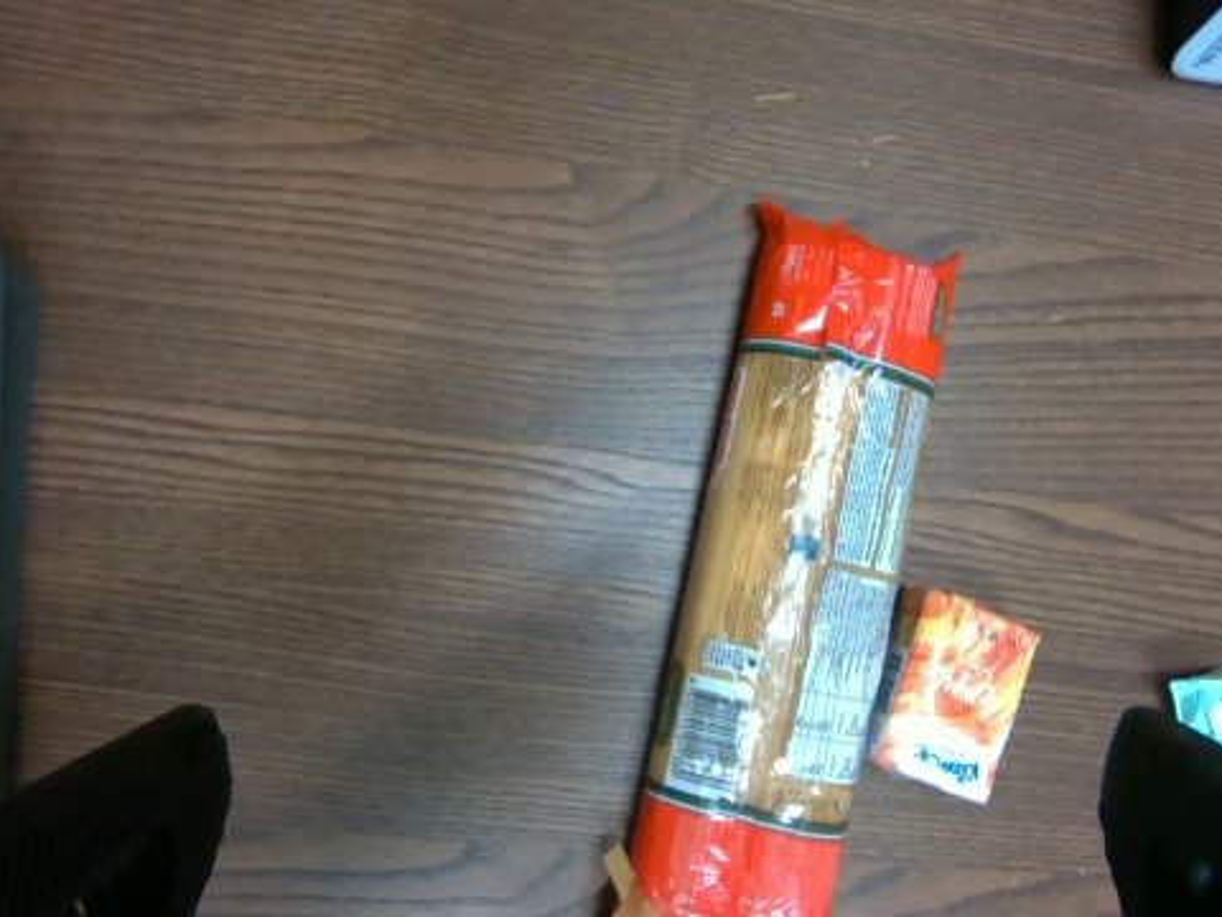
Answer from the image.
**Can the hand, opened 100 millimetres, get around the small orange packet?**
yes

